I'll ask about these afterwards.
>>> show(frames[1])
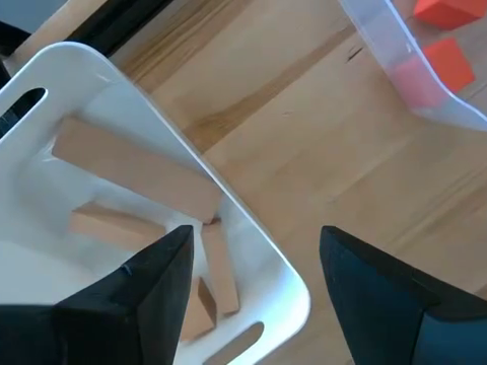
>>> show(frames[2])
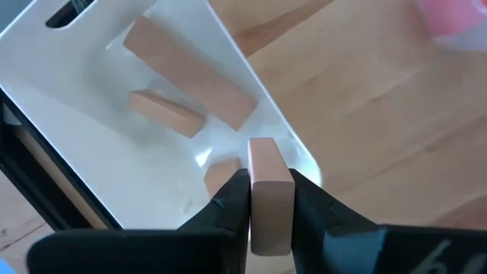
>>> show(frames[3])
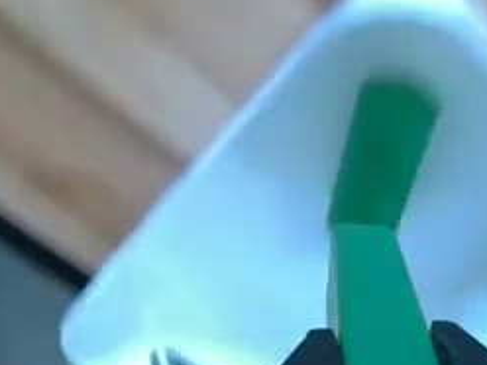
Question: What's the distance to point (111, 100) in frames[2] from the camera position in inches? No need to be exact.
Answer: 9 in or so.

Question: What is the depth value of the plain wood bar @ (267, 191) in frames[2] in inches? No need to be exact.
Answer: It's 3 in away.

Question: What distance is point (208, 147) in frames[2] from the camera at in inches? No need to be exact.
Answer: It's about 9 in away.

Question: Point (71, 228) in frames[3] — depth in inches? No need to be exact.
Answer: Point (71, 228) in frames[3] sits about 13 in away.

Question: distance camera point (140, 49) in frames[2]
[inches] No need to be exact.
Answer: Maybe 8 in.

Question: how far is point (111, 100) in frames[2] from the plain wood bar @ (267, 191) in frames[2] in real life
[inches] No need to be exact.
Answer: It comes to 8 in.

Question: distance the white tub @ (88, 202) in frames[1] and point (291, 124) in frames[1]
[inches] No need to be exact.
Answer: 6 in or so.

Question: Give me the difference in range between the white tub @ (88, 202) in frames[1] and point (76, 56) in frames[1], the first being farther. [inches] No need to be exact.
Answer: Just about 3 in.

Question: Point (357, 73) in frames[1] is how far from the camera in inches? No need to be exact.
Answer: Depth: 9 in.

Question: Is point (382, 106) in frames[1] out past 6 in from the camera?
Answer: yes

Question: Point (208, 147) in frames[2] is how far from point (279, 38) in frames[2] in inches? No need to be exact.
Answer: About 5 in.

